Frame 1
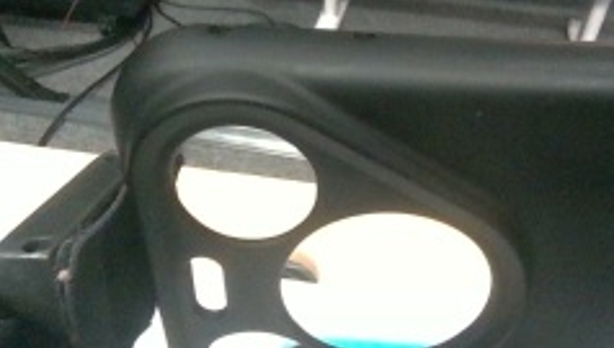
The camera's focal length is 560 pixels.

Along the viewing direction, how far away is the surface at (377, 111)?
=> The camera sees the surface at (377, 111) at a depth of 0.066m.
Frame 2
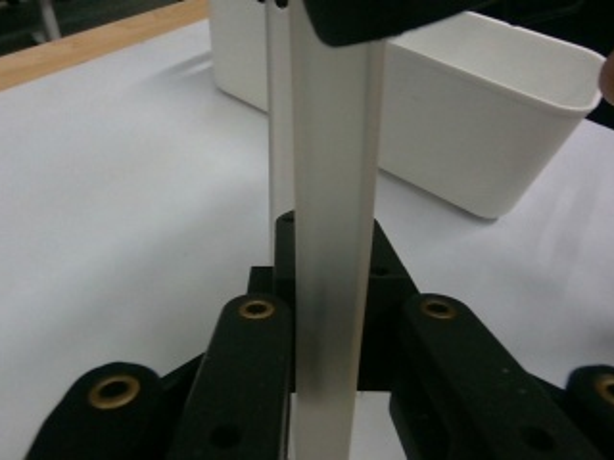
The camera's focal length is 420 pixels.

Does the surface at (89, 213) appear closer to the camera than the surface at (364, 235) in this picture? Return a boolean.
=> false
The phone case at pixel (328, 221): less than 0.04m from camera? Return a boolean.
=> false
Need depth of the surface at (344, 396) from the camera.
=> Measured from the camera, the surface at (344, 396) is 0.080m away.
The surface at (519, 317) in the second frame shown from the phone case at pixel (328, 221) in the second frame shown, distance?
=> The phone case at pixel (328, 221) in the second frame shown lies at a distance from the surface at (519, 317) in the second frame shown of about 0.226m.
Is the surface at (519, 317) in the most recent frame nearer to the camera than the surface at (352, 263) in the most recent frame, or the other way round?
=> Comparing the surface at (352, 263) in the most recent frame with the surface at (519, 317) in the most recent frame, the nearer to the camera is the surface at (352, 263) in the most recent frame.
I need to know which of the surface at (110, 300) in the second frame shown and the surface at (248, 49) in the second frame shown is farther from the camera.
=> Seen from the camera, of the surface at (110, 300) in the second frame shown and the surface at (248, 49) in the second frame shown the further one is the surface at (248, 49) in the second frame shown.
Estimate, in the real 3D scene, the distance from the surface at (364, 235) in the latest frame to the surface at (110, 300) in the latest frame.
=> A string stretched from the surface at (364, 235) in the latest frame to the surface at (110, 300) in the latest frame would measure 0.192m.
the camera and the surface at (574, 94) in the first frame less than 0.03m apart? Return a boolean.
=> false
